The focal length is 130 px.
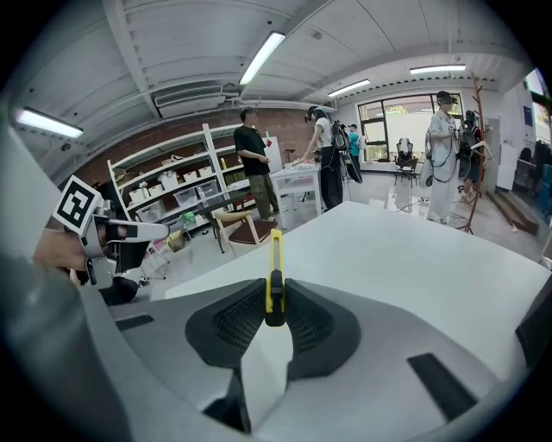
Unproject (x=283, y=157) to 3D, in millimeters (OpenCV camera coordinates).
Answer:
(145, -1829, 3647)

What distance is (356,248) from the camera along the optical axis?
0.244 metres

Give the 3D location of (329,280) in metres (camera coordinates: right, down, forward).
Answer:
(0.086, 0.101, 0.198)

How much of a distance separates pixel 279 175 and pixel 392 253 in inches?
57.24

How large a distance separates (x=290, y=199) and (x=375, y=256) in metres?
2.823

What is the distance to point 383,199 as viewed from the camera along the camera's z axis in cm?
204.7

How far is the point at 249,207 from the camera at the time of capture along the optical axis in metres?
3.048

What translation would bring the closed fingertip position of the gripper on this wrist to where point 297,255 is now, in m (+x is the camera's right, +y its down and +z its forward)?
(0.047, 0.023, 0.165)

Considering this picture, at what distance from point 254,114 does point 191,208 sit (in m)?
2.065

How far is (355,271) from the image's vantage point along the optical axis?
0.645ft

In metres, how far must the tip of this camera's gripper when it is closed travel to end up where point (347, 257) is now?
0.188

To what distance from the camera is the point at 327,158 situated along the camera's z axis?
1477 millimetres

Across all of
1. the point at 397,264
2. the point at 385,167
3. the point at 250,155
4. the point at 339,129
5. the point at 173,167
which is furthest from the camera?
the point at 385,167

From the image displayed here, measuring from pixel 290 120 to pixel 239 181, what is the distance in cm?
260.7

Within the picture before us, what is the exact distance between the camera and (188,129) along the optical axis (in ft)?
7.423

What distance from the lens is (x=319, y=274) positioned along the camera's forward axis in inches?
8.37

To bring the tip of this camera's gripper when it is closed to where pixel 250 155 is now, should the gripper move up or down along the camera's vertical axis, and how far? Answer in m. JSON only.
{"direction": "up", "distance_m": 0.913}

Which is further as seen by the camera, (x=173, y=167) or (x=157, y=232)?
(x=173, y=167)

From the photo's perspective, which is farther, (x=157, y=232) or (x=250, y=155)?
(x=250, y=155)

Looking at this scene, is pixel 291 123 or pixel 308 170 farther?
pixel 291 123

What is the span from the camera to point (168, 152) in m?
2.164

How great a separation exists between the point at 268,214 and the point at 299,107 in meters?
3.651

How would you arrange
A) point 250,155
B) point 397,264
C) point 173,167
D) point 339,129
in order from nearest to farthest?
point 397,264 → point 339,129 → point 250,155 → point 173,167

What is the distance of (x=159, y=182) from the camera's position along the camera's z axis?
201.3 cm

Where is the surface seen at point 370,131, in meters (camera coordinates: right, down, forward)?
(3.270, -3.120, 3.552)

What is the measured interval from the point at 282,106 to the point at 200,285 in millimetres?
4362

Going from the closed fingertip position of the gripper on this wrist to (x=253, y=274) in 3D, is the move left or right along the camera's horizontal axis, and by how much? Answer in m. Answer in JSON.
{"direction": "left", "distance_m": 0.043}
